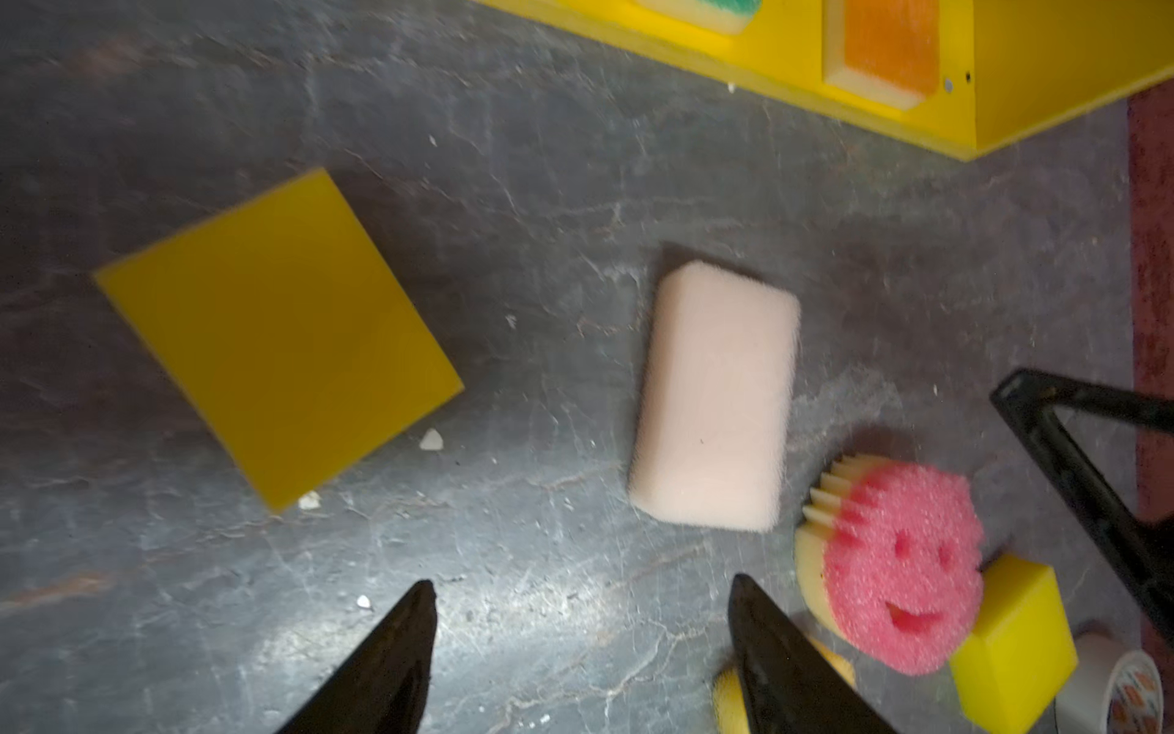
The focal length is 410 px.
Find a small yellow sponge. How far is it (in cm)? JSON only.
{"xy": [1012, 663], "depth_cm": 25.7}
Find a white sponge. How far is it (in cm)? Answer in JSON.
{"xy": [711, 437], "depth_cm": 19.1}
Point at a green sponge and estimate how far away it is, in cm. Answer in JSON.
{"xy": [731, 24], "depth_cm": 21.0}
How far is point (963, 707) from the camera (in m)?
0.277
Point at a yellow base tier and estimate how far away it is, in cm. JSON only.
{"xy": [1037, 59], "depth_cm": 26.2}
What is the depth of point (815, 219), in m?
0.253
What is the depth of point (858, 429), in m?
0.259
